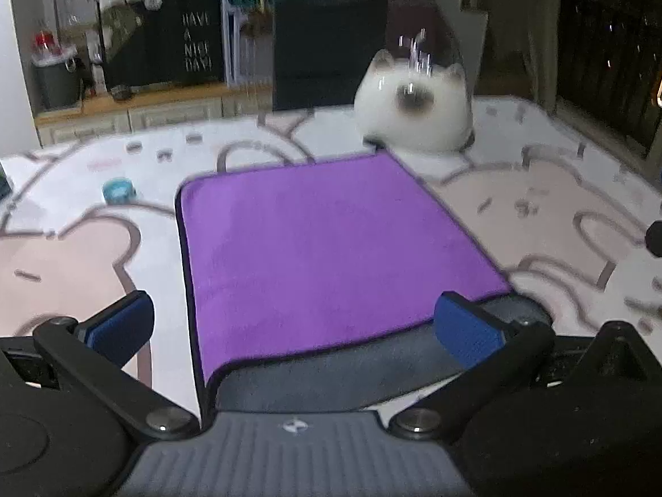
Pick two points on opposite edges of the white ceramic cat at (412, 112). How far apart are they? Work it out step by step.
Real size ≈ 11.4 cm
Edges: (406, 149), (421, 69)
Size in the image = √((421 - 406)² + (149 - 69)²) = 81 px
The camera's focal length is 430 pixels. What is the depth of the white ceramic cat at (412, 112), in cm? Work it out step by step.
Distance = focal length × real size / size in the image = 430 × 11.4 / 81 = 60.5 cm
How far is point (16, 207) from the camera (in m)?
0.46
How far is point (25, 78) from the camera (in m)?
1.75
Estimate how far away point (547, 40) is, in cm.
253.5
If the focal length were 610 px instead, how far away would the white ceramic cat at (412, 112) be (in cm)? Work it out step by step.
Distance = focal length × real size / size in the image = 610 × 11.4 / 81 = 85.9 cm
